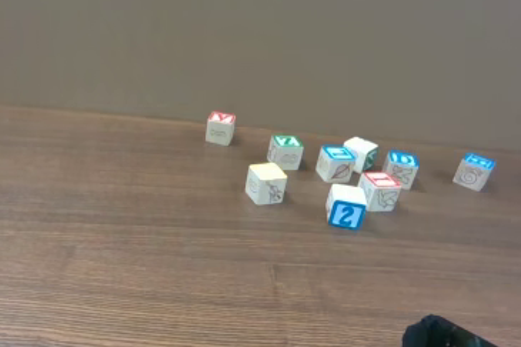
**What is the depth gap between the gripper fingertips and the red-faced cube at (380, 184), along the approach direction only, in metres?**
0.341 m

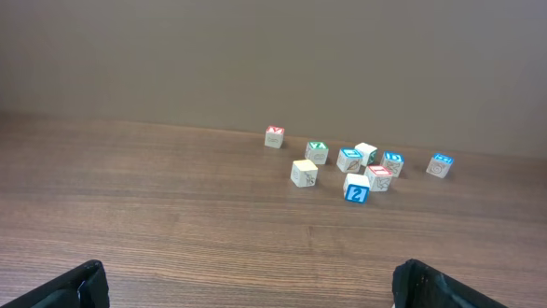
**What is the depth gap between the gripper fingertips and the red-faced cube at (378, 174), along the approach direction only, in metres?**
0.340 m

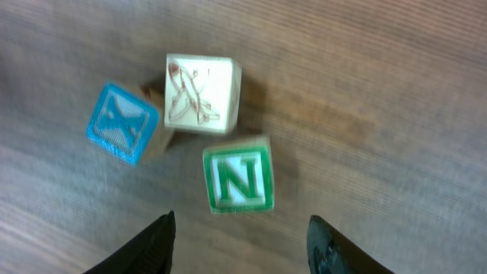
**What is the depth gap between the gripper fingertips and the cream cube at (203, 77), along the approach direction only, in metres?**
0.033 m

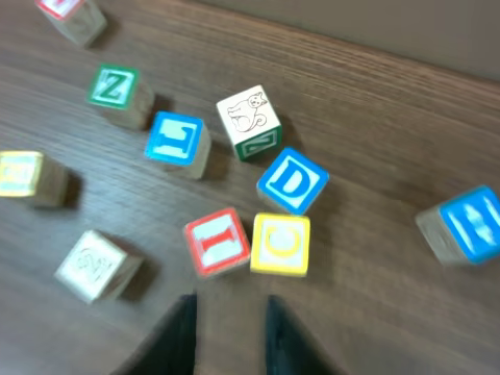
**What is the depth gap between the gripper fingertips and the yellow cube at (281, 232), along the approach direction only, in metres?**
0.083 m

